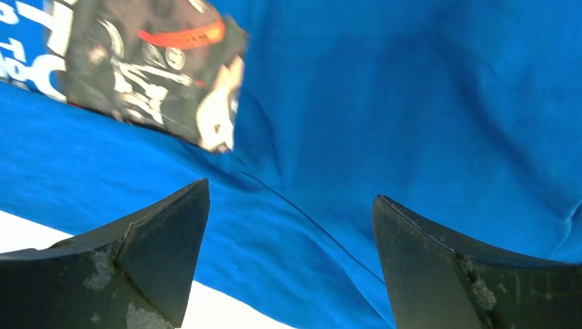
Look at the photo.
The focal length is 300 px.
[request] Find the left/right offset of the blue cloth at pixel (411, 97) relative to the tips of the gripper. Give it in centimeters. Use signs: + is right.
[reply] 6.3
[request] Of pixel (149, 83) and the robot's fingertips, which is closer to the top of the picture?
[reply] pixel (149, 83)
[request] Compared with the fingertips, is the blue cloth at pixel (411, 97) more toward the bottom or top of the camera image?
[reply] top
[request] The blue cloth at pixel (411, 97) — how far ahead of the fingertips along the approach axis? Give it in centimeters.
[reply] 3.9
